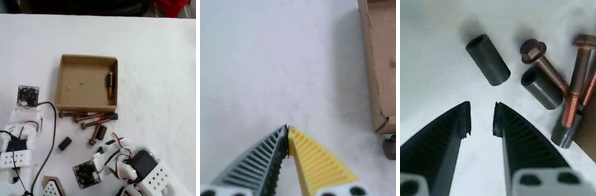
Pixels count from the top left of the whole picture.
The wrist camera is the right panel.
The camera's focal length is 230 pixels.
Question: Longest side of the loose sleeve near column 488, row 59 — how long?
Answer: roughly 40 millimeters

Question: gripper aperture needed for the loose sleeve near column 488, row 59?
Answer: roughly 18 millimeters

